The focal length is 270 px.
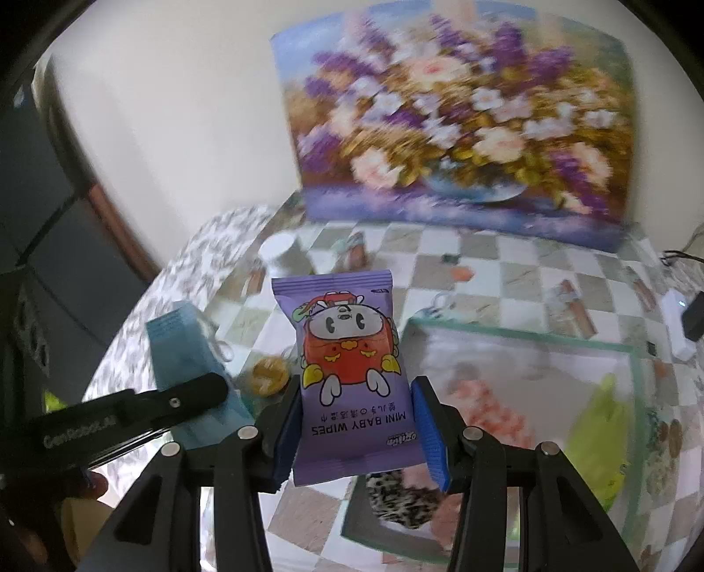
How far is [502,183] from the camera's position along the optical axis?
1.084 ft

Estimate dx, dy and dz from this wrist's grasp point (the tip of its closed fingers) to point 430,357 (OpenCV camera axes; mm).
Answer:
(77, 13, 149)

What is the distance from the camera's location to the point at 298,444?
0.095 meters

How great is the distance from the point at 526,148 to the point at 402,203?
22.4 cm

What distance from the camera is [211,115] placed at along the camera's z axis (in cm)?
45.1

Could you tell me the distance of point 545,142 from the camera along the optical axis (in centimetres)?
25.9

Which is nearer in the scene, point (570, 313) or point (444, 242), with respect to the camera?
point (570, 313)

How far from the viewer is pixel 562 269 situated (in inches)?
11.92

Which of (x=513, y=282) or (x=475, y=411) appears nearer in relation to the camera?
(x=475, y=411)

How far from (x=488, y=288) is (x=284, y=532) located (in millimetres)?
364

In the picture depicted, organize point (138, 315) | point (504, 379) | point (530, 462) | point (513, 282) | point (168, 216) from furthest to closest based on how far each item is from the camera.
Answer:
point (168, 216), point (138, 315), point (513, 282), point (504, 379), point (530, 462)

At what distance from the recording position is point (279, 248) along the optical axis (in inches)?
11.66

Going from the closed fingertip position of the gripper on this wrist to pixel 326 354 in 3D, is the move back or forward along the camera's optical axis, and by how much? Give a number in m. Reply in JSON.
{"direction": "back", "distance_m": 0.020}

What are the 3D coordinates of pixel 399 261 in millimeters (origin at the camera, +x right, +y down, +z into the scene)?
(61, -71, 383)

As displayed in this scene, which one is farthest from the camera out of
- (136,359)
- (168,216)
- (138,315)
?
(168,216)

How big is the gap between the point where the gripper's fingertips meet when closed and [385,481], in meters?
0.105

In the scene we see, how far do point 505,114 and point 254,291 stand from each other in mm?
470

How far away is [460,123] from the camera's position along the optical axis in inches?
11.76

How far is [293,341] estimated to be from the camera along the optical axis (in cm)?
33.7

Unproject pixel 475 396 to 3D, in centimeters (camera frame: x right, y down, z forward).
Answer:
(10.0, 7.2, 20.3)

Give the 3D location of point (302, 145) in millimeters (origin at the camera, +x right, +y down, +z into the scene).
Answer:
(-96, -289, 406)

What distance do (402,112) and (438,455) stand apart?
0.419 metres

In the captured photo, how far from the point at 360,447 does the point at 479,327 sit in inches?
8.25

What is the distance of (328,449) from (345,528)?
150mm

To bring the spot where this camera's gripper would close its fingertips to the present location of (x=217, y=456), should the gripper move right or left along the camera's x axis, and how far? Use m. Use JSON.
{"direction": "left", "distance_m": 0.041}

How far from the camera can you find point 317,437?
97 mm
